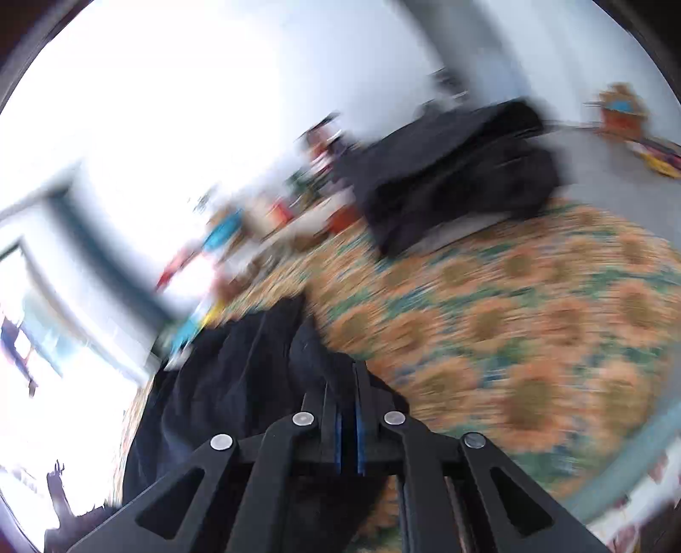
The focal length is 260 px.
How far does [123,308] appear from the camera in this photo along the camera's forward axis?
2.17 meters

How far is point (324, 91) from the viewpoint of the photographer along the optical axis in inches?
72.30

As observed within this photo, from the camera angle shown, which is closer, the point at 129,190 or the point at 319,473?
the point at 319,473

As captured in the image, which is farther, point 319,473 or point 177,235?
point 177,235

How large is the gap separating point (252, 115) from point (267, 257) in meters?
1.35

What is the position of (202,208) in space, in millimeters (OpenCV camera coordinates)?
(-1373, -865, 2210)

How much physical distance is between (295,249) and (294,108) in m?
1.32

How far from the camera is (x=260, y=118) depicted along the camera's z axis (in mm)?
1881

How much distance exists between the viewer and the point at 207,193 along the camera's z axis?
214.9cm

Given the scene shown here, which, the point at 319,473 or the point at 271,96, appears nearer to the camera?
the point at 319,473

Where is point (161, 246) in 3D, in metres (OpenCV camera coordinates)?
(-1.959, -0.536, 2.301)

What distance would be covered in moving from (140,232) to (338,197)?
7.129ft

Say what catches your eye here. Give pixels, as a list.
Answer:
- sunflower cover [532,340]
- black garment [221,383]

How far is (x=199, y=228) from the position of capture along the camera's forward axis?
7.579ft

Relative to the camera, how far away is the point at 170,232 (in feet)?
7.39

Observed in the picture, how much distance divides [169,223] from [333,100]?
2015 mm

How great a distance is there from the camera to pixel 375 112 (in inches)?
79.46

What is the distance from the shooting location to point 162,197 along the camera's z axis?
6.712ft
